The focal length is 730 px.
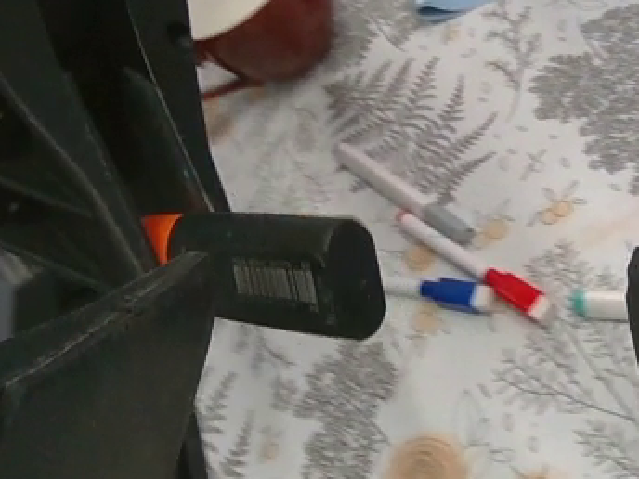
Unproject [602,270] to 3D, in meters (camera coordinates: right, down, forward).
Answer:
(0.132, 0.015, 0.328)

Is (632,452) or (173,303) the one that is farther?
(632,452)

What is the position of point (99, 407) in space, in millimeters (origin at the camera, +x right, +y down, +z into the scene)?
(-29, 22, 105)

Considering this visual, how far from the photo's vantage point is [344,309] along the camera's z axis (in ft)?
0.449

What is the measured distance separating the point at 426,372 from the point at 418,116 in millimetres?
165

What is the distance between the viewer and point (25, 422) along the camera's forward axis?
87 mm

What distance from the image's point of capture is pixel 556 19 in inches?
16.44

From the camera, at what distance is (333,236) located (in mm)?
135

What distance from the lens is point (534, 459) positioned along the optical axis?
30.9cm

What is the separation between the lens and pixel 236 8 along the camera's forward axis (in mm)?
499

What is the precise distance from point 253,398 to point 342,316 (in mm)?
288

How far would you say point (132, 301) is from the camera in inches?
4.69

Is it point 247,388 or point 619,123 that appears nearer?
point 619,123

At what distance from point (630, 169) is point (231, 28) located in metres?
0.258

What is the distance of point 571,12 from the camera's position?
0.414 metres

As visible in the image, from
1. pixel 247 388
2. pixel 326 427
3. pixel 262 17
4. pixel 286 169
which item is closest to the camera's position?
pixel 326 427

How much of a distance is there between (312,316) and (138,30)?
0.116 meters

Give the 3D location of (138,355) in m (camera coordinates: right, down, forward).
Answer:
(-0.027, 0.017, 0.117)

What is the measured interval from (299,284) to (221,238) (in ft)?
0.094

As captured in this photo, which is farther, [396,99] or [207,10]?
[207,10]

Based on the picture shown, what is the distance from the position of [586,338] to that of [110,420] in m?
0.258

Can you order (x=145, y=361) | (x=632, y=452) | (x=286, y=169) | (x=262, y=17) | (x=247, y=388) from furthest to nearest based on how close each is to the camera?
(x=286, y=169) > (x=262, y=17) > (x=247, y=388) > (x=632, y=452) > (x=145, y=361)

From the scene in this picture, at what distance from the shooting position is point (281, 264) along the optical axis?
0.145 meters
